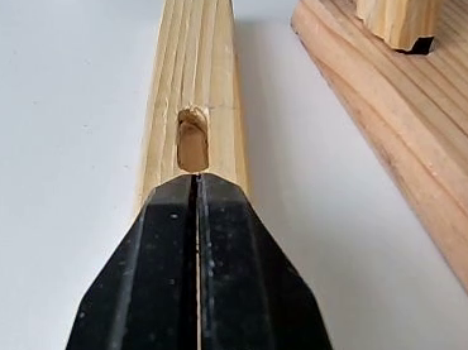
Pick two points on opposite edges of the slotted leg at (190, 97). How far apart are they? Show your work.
Physical size ≈ 3.3 cm
Edges: (149, 101), (239, 93)
Size in pixels = √((239 − 149)² + (101 − 93)²) = 90 px
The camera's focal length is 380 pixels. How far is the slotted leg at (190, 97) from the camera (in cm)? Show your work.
Distance = focal length × physical size ÷ size in pixels = 380 × 3.3 ÷ 90 = 13.9 cm
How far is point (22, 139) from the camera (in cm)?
14.5
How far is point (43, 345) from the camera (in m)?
0.099
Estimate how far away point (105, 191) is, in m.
0.133
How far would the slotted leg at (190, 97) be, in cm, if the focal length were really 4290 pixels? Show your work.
Distance = focal length × physical size ÷ size in pixels = 4290 × 3.3 ÷ 90 = 157.3 cm
